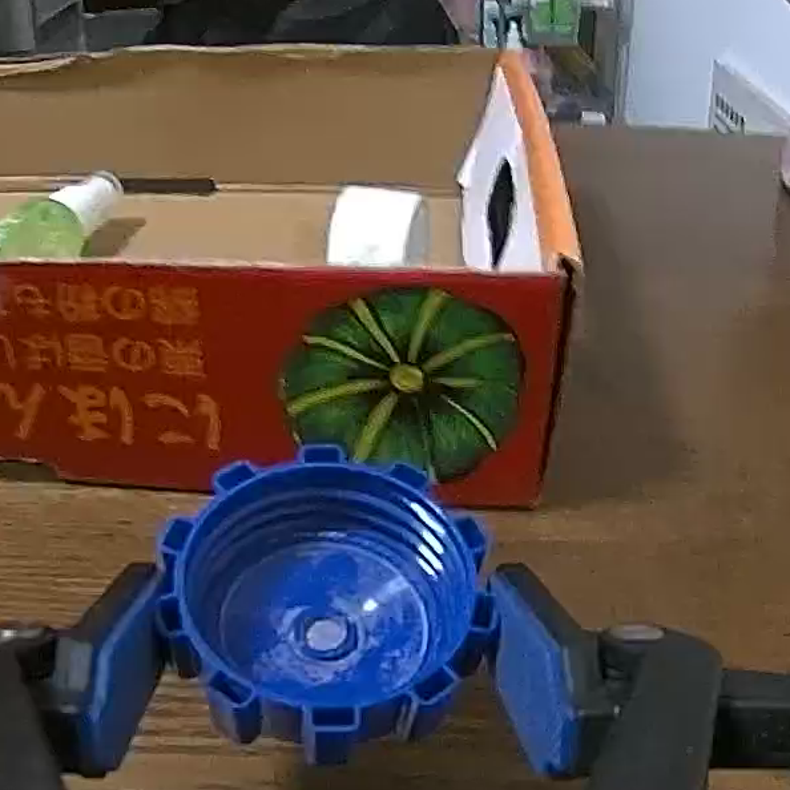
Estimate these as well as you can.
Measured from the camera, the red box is 0.238 m away.
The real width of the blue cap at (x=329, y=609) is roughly 0.045 m.
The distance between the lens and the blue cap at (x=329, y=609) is 0.146 m.
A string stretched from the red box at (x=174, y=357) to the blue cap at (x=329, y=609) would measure 0.107 m.
